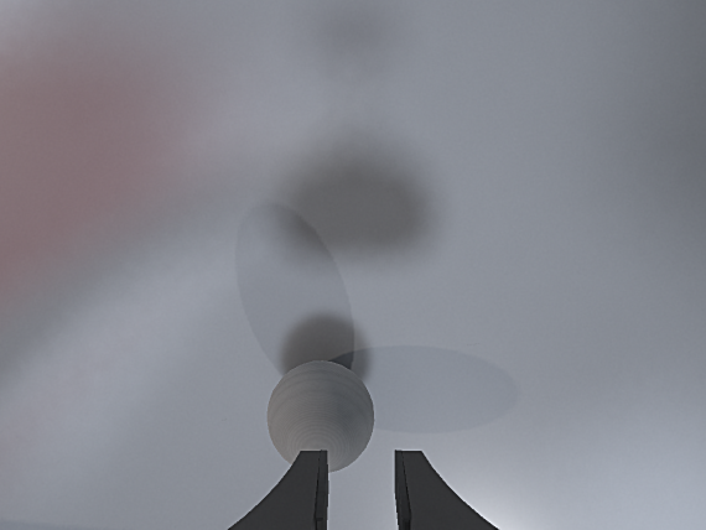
Query: The ball, left of the hand or right of it?
Result: left
Query: Is the closest approach of the TCP's axis to point [439, 88] within 40 mm?
Result: no
Query: Along the line the hand is pointing, how far ahead of the fingertips does the ball lie (millimetres)? No need to be exact.
Result: around 48 mm
Query: Could you tell me the side and height adjustment to line the gripper up with point [543, 185] (millimetres)? No need to be exact.
Result: right 69 mm; up 59 mm
Query: How far does the TCP still need to travel forward to reach the level of point [543, 185] (millimetres)? No need to be exact.
Result: around 86 mm
Query: In gripper-forward terms, how far away is point [439, 88] from the tips (millimetres)? No need to be exact.
Result: around 86 mm
